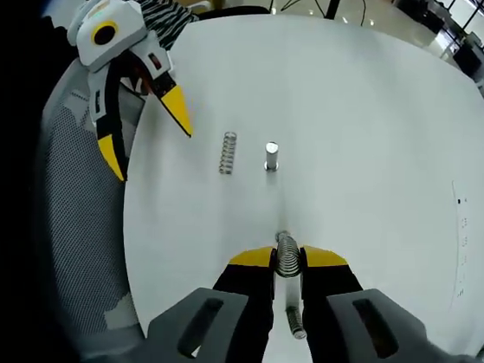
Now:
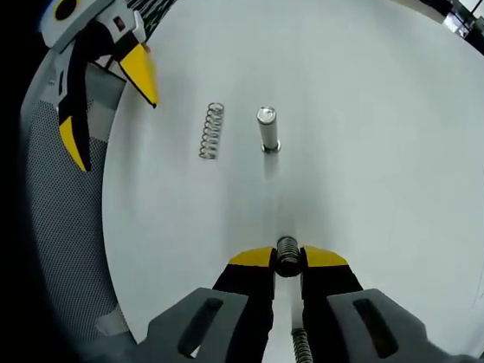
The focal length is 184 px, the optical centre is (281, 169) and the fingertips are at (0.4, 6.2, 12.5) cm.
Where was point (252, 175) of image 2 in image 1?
[256, 188]
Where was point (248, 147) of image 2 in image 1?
[254, 166]
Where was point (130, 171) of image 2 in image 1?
[152, 181]
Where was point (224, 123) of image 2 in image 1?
[236, 147]
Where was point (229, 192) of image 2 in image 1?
[241, 199]
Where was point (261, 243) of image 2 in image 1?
[261, 243]
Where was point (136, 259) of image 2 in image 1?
[155, 254]
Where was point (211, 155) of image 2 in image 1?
[227, 171]
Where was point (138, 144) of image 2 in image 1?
[160, 158]
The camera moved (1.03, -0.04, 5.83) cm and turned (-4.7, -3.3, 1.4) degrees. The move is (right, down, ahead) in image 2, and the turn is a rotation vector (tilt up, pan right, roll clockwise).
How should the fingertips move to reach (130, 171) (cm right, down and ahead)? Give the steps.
In image 1: (152, 181)
Lens distortion: too large to triangulate
Depth by eye ≈ 15.2 cm
Right of the camera ≈ -16.7 cm
Down from the camera ≈ 0.3 cm
From the fingertips = (right, down, depth) - fingertips = (-16.7, 0.3, 15.2) - (0.4, 6.2, 12.5) = (-17.1, -5.9, 2.7) cm
Between the fingers? no
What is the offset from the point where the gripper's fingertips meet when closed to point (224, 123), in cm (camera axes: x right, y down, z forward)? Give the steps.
In image 1: (236, 147)
Lens distortion: too large to triangulate
Depth by eye ≈ 16.4 cm
Right of the camera ≈ -5.4 cm
Down from the camera ≈ -4.3 cm
From the fingertips = (right, down, depth) - fingertips = (-5.4, -4.3, 16.4) - (0.4, 6.2, 12.5) = (-5.8, -10.5, 3.9) cm
Between the fingers? no
